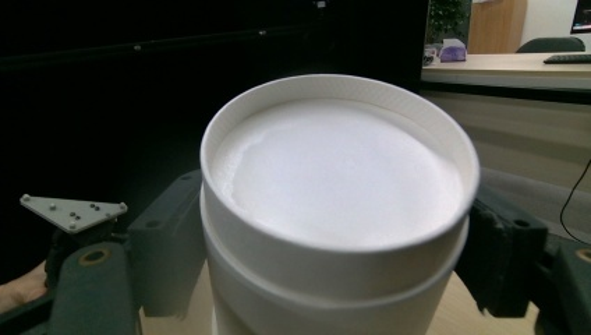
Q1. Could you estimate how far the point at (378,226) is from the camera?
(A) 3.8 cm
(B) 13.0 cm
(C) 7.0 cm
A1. C

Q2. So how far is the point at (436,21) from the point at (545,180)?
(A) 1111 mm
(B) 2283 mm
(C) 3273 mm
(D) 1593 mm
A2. C

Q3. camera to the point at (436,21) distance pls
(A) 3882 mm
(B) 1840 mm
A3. A

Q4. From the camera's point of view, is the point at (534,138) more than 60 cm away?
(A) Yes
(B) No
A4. A

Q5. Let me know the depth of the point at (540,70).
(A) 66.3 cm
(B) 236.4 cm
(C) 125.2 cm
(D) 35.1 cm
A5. C

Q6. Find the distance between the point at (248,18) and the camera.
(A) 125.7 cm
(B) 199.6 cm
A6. A

